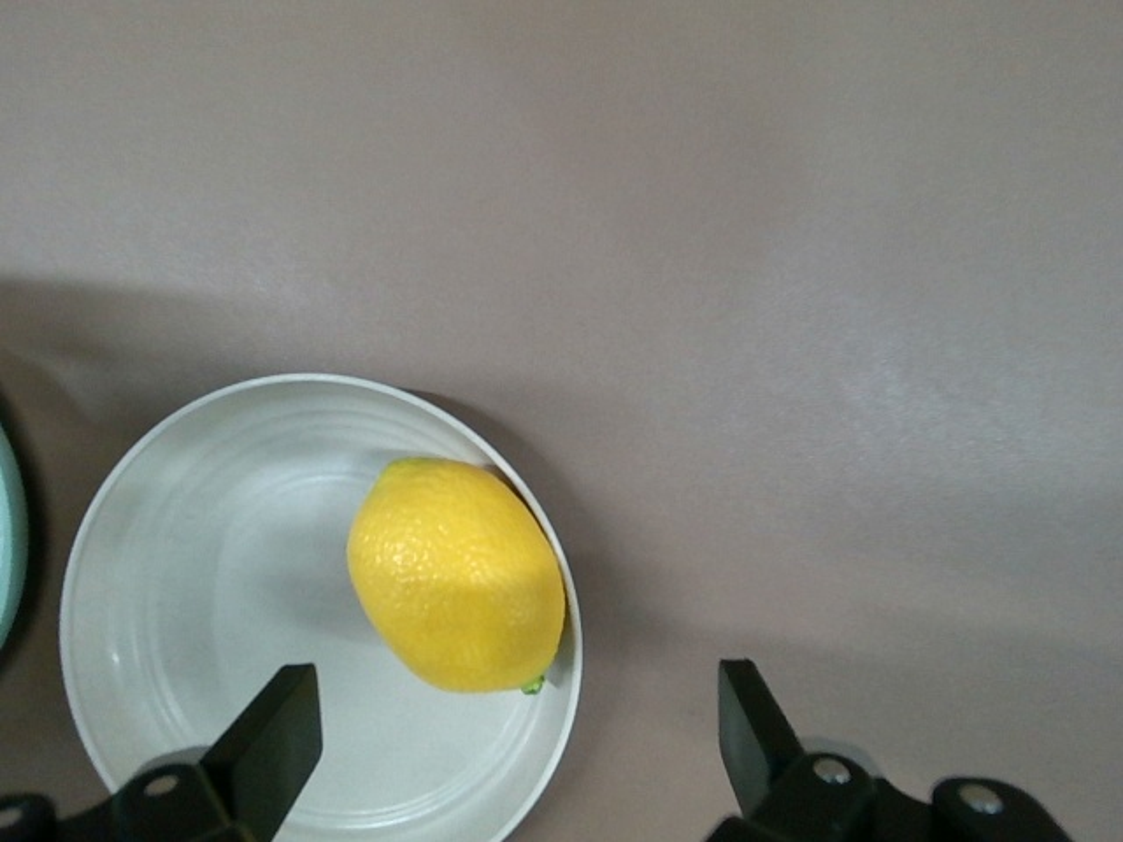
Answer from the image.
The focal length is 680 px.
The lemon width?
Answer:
2.7 inches.
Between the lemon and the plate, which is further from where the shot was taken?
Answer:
The plate.
